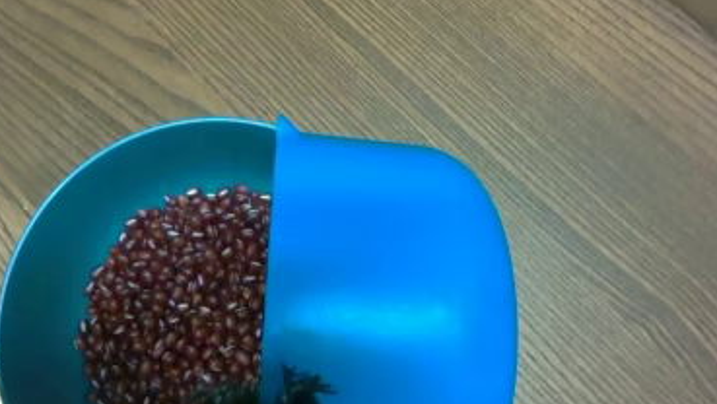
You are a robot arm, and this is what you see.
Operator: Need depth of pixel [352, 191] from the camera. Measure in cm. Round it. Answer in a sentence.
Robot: That's 11 cm.
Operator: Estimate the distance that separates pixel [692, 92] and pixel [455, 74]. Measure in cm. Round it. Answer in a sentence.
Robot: My estimate is 14 cm.
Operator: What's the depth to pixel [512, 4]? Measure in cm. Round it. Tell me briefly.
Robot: 40 cm or so.
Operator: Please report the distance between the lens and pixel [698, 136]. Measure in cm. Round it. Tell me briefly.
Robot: 40 cm, roughly.
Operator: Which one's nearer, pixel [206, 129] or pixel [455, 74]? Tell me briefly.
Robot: Closer: pixel [206, 129]
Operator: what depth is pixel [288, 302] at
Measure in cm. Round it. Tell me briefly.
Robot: About 10 cm.
